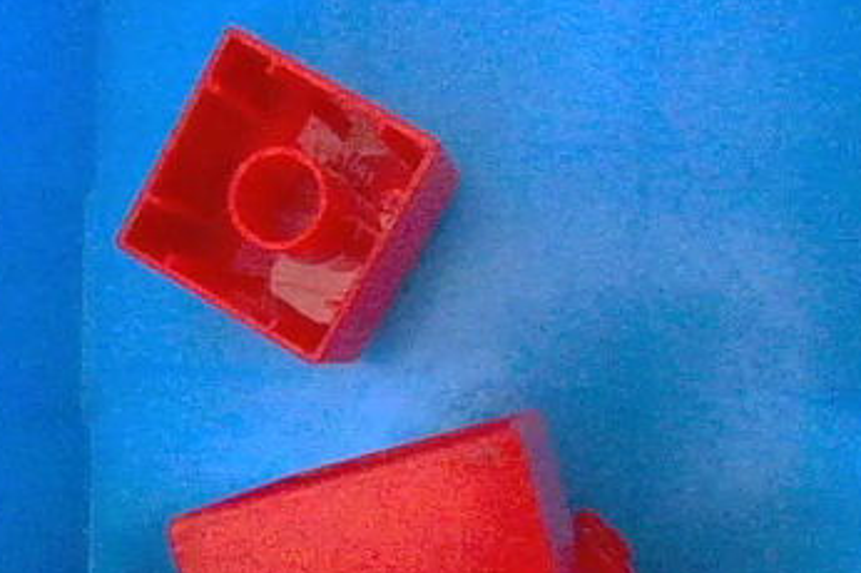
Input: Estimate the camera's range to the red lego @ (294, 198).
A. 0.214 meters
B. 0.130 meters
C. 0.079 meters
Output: B. 0.130 meters
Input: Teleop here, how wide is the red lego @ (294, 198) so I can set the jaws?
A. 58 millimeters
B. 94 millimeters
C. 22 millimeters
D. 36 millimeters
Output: D. 36 millimeters
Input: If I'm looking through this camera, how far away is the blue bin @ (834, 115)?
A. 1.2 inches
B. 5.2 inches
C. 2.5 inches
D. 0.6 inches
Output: B. 5.2 inches
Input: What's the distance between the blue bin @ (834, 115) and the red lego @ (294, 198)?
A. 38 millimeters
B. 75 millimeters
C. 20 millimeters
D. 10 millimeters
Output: B. 75 millimeters
